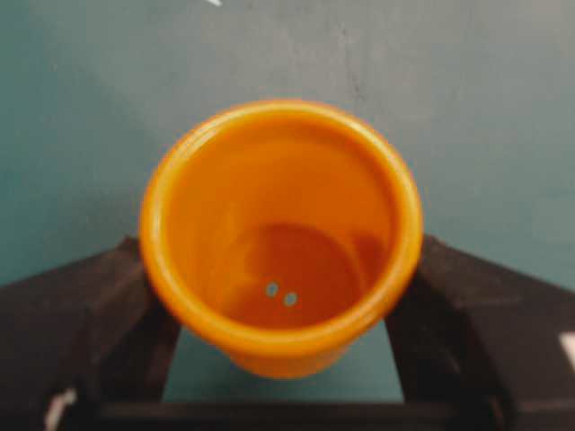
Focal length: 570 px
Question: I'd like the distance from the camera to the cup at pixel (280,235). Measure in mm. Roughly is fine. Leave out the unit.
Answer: 158

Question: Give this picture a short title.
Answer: Orange cup between gripper fingers

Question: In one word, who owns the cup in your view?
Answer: Unknown

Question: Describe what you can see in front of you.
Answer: An orange cup sits between two dark gripper fingers, with its open rim facing the camera and two small pale spots visible inside at the bottom. Behind it is a plain grey-green surface with a few small light marks.

